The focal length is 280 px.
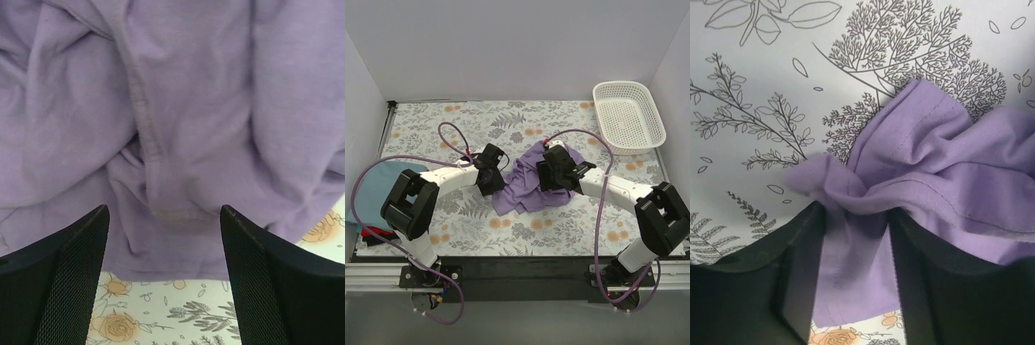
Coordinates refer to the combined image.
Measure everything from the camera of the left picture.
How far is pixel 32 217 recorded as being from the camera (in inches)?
8.05

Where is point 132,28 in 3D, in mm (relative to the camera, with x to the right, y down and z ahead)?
(-17, -63, 122)

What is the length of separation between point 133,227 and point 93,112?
0.264 ft

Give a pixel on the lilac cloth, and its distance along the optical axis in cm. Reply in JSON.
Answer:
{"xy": [173, 108], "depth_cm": 14.1}

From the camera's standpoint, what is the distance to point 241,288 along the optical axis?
0.111 meters

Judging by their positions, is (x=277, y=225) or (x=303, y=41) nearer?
(x=303, y=41)

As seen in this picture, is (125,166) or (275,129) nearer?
(275,129)

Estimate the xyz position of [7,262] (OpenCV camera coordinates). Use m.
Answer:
(-0.045, 0.024, 0.075)

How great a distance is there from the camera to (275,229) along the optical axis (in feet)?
0.598

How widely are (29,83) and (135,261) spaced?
0.128 m

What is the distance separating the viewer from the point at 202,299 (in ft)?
0.711

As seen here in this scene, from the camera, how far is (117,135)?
6.80 inches

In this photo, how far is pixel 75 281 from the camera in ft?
0.316

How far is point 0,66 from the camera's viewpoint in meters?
0.152

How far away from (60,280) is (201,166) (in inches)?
3.56

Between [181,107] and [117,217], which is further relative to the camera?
[117,217]

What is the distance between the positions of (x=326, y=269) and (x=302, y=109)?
0.078 m

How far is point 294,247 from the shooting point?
9.2cm
